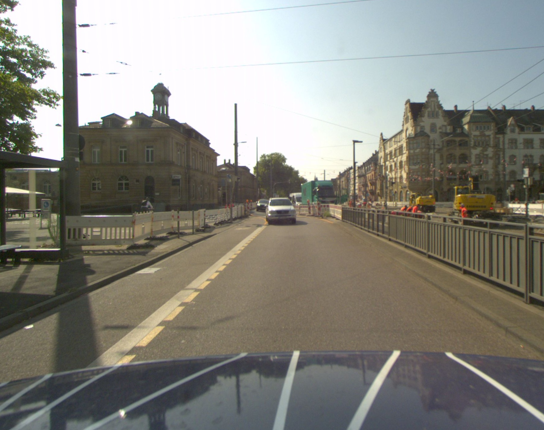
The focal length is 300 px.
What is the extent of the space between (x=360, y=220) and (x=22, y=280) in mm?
11552

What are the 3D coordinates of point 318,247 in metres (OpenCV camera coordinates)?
(1.65, 1.12, 10.25)

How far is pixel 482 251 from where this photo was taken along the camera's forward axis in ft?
13.8

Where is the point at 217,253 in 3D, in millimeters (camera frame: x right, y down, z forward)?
(-1698, 1254, 9873)

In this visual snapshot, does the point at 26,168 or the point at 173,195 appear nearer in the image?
the point at 26,168

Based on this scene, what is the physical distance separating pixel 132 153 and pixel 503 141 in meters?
71.3

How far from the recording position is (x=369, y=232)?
11.8 meters

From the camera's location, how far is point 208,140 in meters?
50.5

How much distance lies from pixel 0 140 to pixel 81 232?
16.6m

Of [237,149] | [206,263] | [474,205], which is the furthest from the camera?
[237,149]

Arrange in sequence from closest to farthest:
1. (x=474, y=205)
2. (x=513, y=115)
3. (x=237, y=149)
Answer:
(x=474, y=205), (x=237, y=149), (x=513, y=115)

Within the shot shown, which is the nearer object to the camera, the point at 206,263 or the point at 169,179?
the point at 206,263

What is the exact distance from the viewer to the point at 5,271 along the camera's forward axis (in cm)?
757

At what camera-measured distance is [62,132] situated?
10085mm

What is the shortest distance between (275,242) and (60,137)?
8034mm

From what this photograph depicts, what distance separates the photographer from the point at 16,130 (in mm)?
19411

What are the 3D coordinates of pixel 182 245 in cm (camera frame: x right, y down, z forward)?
(-325, 111, 1134)

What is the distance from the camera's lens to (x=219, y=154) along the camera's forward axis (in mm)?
57150

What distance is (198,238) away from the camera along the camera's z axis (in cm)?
1356

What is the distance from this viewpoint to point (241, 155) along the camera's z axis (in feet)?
122

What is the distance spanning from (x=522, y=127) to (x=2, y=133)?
83.2 m

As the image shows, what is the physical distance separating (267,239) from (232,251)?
266 cm

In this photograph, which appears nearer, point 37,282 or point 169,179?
point 37,282
